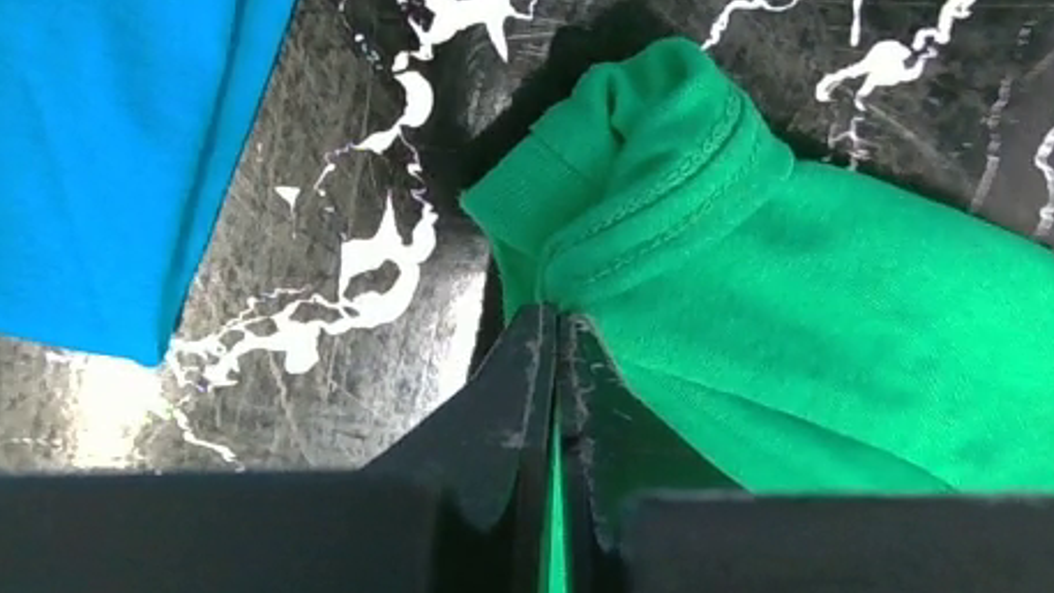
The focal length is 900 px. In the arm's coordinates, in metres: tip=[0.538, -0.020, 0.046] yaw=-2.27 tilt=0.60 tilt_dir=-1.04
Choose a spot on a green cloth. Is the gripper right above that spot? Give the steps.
Green cloth: pixel (831, 328)
Going straight down, the gripper lands at: (538, 291)
Offset right in the image ≈ 0.060 m
Offset up in the image ≈ -0.012 m
Image right, in the arm's axes = (cos(yaw), sin(yaw)) = (cos(-2.27), sin(-2.27)) = (-0.644, -0.765)
Image up, in the arm's axes = (-sin(yaw), cos(yaw)) = (0.765, -0.644)
Move = offset right × image right + offset up × image up = 0.060 × (-0.644, -0.765) + (-0.012) × (0.765, -0.644) = (-0.048, -0.038) m
Goal = tip + move = (0.538, -0.020) + (-0.048, -0.038) = (0.490, -0.058) m
Length of the move = √((-0.048)² + (-0.038)²) = 0.061 m
Lined up (within 0.02 m)? 0.061 ≥ 0.02, so no
